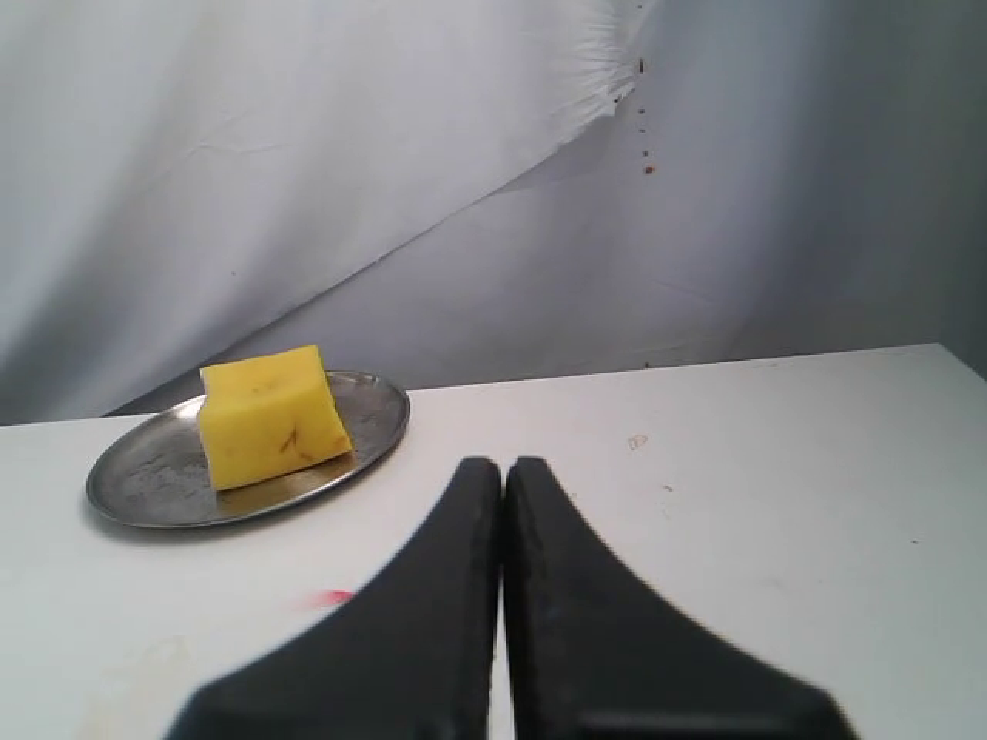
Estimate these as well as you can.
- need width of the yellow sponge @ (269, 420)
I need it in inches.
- about 4.0 inches
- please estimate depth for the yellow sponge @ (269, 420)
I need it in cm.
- about 59.3 centimetres
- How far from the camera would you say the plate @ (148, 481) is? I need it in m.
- about 0.625 metres
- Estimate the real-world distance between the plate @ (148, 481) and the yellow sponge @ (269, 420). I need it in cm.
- about 12.4 centimetres
